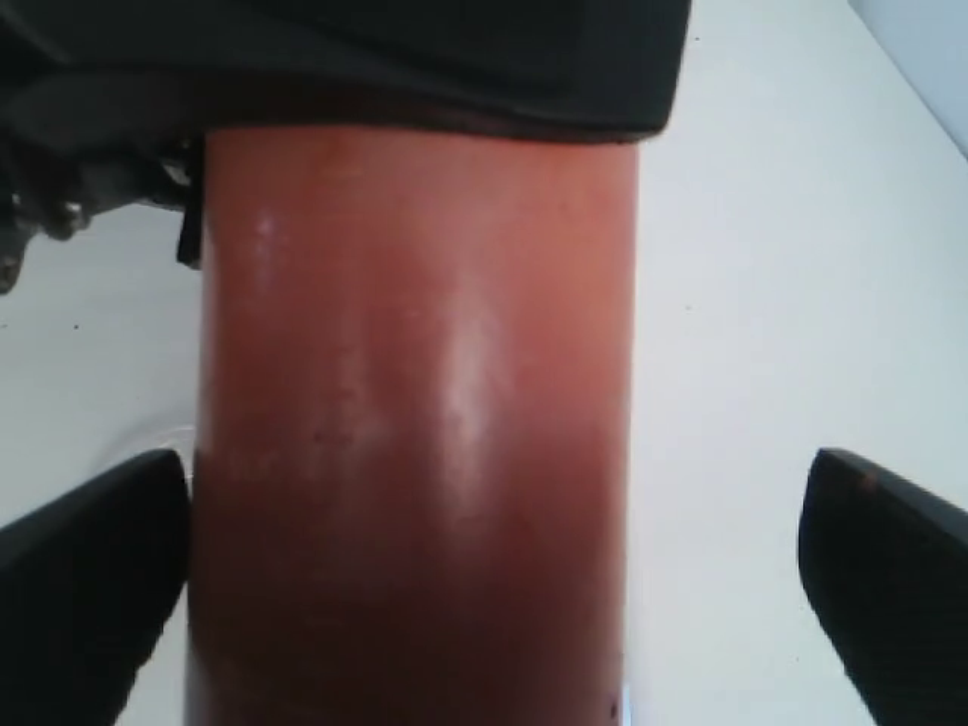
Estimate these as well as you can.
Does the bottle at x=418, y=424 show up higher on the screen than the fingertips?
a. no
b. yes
b. yes
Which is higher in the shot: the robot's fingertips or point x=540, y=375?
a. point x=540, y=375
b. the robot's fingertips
a. point x=540, y=375
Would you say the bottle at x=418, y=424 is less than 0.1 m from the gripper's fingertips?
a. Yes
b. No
a. Yes
